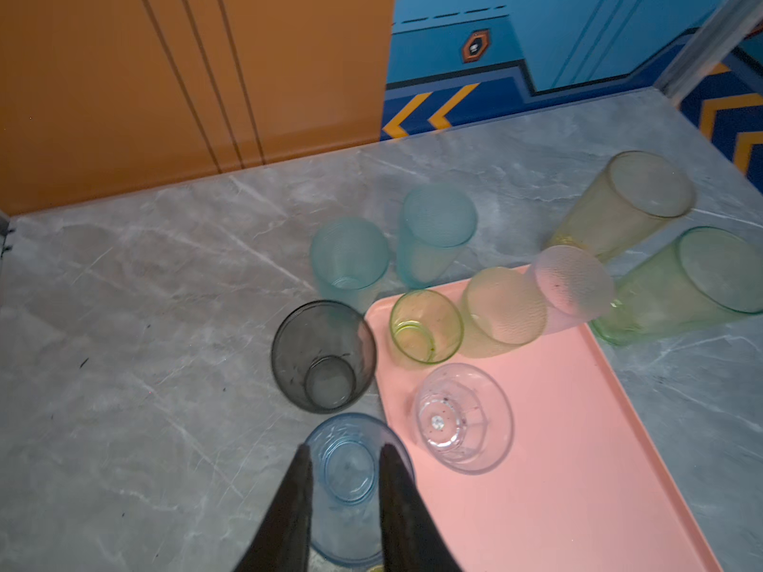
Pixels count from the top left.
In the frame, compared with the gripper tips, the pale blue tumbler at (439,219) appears higher.
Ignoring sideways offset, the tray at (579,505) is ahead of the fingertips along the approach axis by 13.1 cm.
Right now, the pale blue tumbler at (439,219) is 27.8 cm from the gripper tips.
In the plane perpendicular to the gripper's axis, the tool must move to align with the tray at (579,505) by 23.5 cm right and 25.0 cm down.
